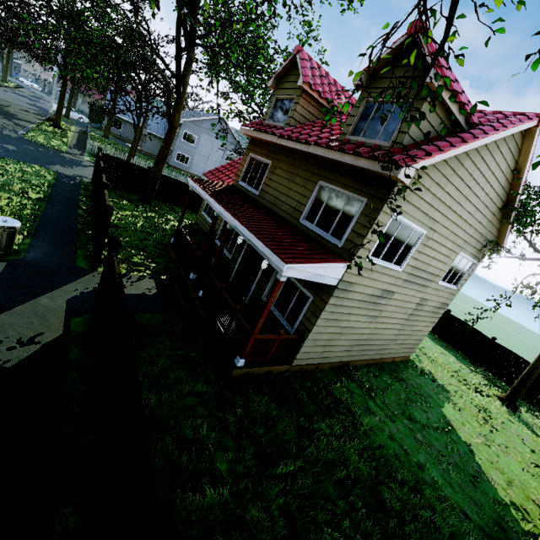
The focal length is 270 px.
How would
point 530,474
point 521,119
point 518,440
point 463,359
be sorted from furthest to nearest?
point 463,359 → point 518,440 → point 530,474 → point 521,119

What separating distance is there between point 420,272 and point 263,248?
19.4 feet

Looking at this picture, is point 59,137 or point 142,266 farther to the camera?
point 59,137

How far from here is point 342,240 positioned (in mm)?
7301

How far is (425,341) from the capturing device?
56.0ft

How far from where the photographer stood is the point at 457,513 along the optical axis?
6.23 meters

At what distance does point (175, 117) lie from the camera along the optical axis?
15930 millimetres

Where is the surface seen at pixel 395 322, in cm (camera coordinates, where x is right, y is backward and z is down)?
(473, -1019, 199)

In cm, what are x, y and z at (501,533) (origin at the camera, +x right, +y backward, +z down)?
(536, -625, 610)

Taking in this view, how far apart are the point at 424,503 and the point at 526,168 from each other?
998 centimetres

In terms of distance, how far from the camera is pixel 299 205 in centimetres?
888

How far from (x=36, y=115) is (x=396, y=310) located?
143 feet

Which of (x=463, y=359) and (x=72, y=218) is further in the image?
(x=463, y=359)

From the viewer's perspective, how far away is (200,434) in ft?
17.4

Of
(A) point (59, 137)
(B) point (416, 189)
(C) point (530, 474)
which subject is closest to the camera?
(B) point (416, 189)

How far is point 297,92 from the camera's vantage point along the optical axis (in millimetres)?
9961

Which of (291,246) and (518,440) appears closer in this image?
(291,246)

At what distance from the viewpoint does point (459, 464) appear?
7773 millimetres

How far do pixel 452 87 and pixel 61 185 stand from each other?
17738 millimetres

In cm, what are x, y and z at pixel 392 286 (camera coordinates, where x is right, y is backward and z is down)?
(396, -872, 53)

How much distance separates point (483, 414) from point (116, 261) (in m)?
14.6

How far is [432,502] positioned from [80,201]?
17727 millimetres

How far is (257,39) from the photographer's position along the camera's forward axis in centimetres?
1293
